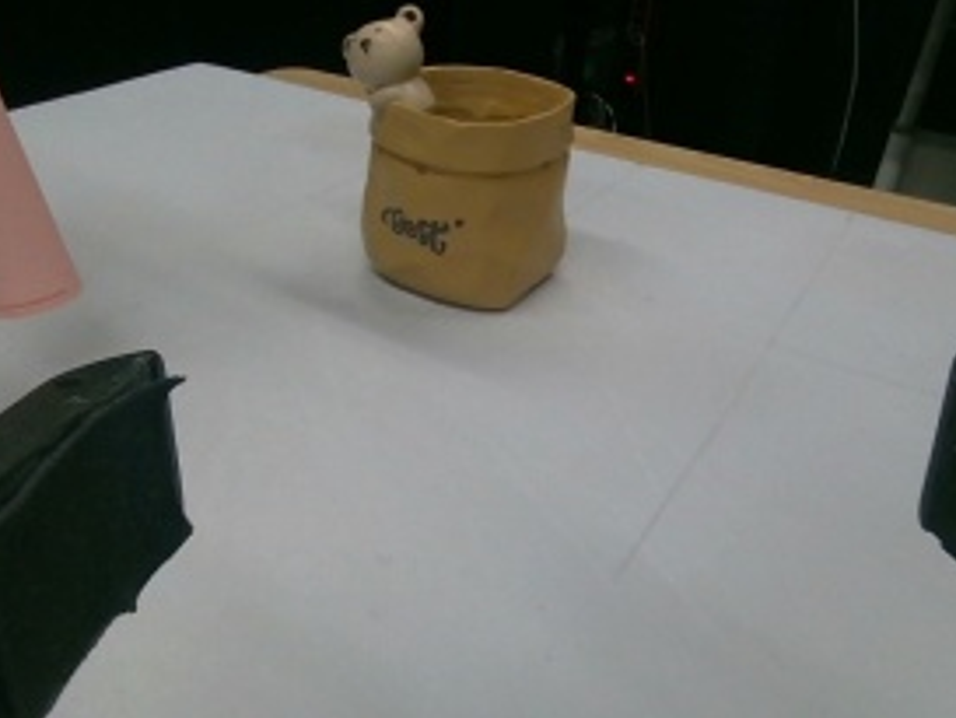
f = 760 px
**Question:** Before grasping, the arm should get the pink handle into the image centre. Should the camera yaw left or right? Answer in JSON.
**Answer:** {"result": "left"}

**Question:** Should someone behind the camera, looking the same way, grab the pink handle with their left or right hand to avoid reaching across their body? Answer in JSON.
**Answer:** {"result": "left"}

